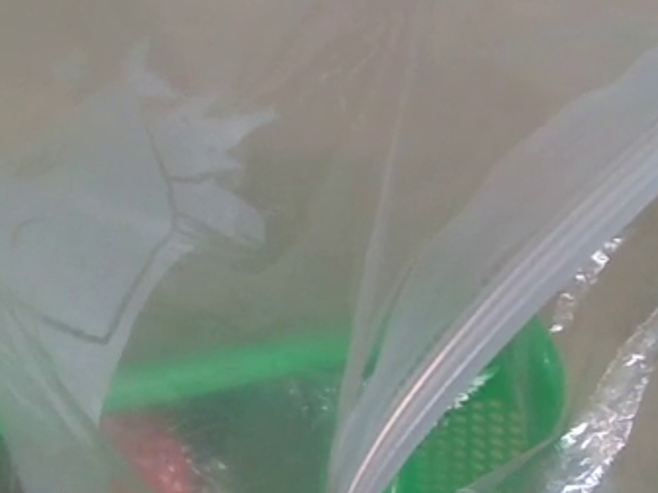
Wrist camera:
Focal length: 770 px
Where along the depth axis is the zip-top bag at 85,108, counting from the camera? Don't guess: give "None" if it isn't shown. Approximately 34 cm
